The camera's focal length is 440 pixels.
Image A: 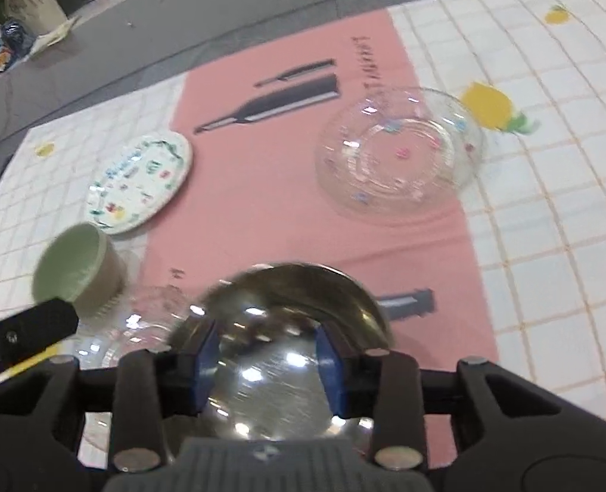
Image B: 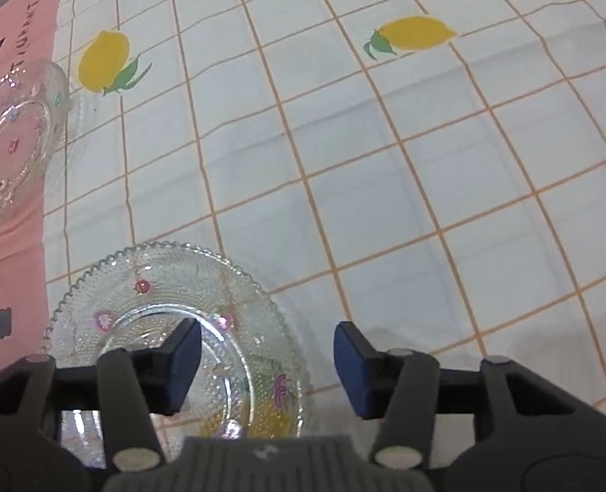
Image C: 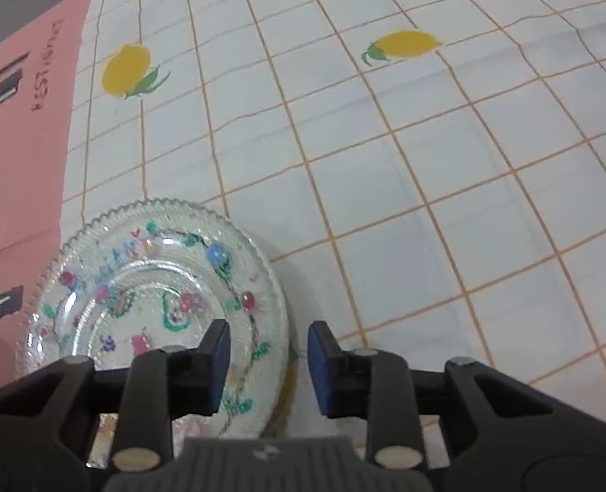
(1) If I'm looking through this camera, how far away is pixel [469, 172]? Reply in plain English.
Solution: The range from the camera to pixel [469, 172] is 8.5 in.
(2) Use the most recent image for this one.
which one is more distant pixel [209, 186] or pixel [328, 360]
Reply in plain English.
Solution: Measured from the camera, the farther of pixel [209, 186] and pixel [328, 360] is pixel [209, 186].
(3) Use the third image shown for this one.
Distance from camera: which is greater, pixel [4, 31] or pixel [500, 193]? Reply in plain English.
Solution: In terms of distance to the camera, between pixel [4, 31] and pixel [500, 193] the larger belongs to pixel [4, 31].
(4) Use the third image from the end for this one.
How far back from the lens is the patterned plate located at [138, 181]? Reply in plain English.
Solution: The camera depth at the patterned plate located at [138, 181] is 19.2 in.
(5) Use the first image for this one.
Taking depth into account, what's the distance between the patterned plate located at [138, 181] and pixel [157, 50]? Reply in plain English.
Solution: A string stretched from the patterned plate located at [138, 181] to pixel [157, 50] would measure 51.5 in.
